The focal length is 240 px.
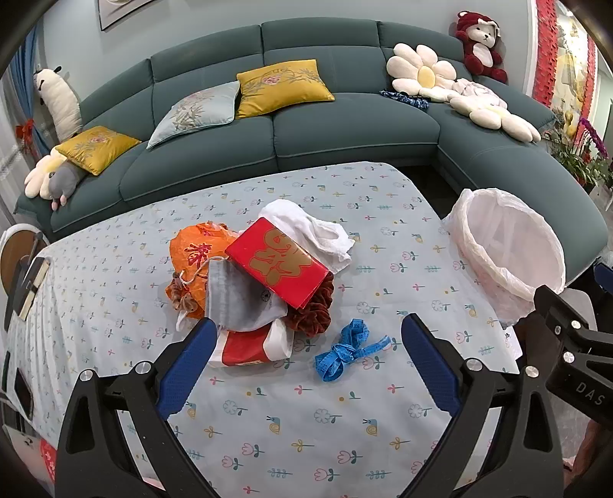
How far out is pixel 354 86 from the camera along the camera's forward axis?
1069mm

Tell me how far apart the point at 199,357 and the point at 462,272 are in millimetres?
335

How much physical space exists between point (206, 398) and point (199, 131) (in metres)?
0.980

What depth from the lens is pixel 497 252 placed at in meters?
0.411

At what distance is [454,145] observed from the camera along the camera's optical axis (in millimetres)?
733

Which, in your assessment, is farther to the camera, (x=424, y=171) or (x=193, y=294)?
(x=424, y=171)

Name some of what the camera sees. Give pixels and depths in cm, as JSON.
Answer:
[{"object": "blue tape", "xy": [345, 350], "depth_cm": 22.7}, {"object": "orange bag", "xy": [195, 253], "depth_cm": 25.4}, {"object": "grey pouch", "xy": [239, 297], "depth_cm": 23.1}, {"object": "red-and-white packet", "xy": [248, 346], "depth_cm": 22.2}, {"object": "red box", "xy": [276, 262], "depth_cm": 23.0}, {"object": "floral cloth", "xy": [268, 421], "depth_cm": 19.5}]

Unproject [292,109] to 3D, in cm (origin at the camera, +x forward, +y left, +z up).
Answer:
(87.9, 6.4, 59.6)

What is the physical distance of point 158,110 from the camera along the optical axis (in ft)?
3.355

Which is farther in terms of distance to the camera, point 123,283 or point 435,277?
point 123,283

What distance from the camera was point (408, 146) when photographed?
0.836m

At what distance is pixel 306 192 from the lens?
43.4 centimetres

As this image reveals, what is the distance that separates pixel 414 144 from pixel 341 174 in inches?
23.27

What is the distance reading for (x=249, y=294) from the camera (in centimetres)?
24.1

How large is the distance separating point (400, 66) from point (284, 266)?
1.425 metres

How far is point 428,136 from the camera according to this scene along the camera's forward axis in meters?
0.811

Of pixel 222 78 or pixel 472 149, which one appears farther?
pixel 222 78

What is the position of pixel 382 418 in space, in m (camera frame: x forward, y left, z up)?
(0.187, -0.077, -0.173)
